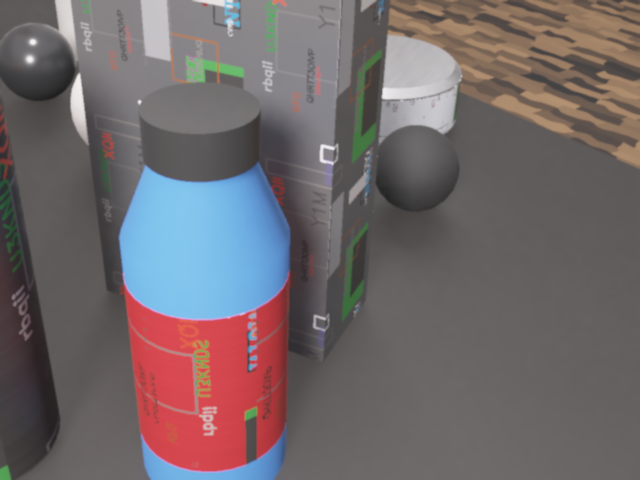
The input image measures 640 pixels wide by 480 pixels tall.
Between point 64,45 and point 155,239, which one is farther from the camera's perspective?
point 64,45

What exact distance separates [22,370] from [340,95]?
0.123 m

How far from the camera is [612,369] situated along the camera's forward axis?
1.052 feet

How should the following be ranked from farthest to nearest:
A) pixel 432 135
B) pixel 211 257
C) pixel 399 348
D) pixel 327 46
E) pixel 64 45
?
pixel 64 45
pixel 432 135
pixel 399 348
pixel 327 46
pixel 211 257

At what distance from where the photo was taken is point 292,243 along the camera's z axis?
295 millimetres

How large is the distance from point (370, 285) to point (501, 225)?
0.080 meters

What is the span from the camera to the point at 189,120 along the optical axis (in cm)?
20.8

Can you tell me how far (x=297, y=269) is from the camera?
0.983 ft

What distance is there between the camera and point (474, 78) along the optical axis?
2377 mm

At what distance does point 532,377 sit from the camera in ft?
1.035

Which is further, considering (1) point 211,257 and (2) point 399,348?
(2) point 399,348

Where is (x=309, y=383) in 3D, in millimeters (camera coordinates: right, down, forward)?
(-4, 51, 309)

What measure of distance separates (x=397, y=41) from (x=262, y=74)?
24.6cm

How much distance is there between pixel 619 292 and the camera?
0.361 metres

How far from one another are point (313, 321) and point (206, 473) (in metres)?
0.074

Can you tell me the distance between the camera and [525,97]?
2.283 m

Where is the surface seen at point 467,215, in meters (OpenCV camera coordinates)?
(0.069, -0.012, 0.407)

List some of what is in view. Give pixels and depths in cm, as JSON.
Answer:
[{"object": "ball", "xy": [36, 62], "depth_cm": 46.6}]
